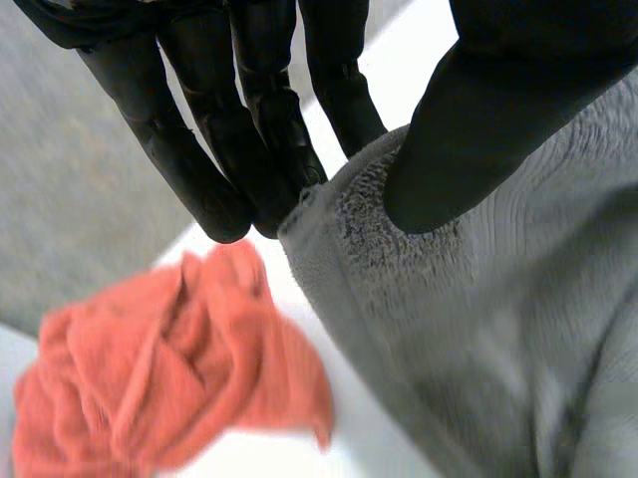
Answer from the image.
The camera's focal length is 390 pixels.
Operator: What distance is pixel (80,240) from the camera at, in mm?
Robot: 611 millimetres.
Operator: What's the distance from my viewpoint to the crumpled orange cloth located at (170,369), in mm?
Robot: 359 millimetres.
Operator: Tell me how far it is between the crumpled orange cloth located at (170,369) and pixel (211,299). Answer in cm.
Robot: 7.3 centimetres.
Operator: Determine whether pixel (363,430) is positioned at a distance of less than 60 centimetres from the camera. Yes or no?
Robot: Yes.
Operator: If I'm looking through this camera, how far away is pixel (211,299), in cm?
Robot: 38.0 centimetres.
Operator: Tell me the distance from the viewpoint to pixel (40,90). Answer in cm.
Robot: 50.8 centimetres.
